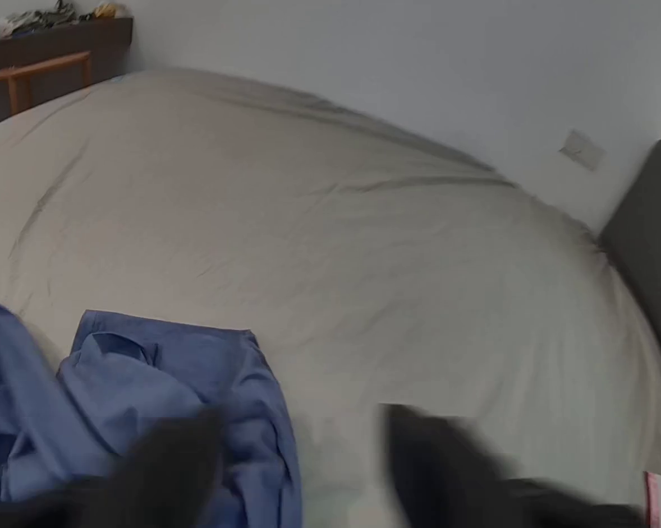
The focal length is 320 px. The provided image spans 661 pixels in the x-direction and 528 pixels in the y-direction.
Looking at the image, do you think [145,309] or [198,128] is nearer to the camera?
[145,309]

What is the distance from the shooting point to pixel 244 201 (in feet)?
1.639

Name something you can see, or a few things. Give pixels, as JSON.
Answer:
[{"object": "wooden bench", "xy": [44, 66]}]

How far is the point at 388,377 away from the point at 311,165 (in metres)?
0.476

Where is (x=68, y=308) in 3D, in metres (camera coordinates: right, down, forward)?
(-0.294, 0.048, 0.275)

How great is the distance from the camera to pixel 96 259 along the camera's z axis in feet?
1.094

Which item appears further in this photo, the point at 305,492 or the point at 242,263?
the point at 242,263

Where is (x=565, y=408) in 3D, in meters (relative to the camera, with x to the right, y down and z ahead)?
(0.349, 0.206, 0.354)

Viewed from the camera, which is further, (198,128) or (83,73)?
(83,73)

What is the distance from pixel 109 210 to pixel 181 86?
76.3cm

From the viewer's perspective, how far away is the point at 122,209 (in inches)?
16.21

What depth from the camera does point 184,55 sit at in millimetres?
1123

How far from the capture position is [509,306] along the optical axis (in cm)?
48.5

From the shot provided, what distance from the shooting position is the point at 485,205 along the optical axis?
2.545 ft

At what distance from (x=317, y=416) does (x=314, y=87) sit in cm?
115.1

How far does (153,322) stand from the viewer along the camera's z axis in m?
0.291

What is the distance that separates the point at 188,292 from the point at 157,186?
24.1cm

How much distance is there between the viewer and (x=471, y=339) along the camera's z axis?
40.6 centimetres
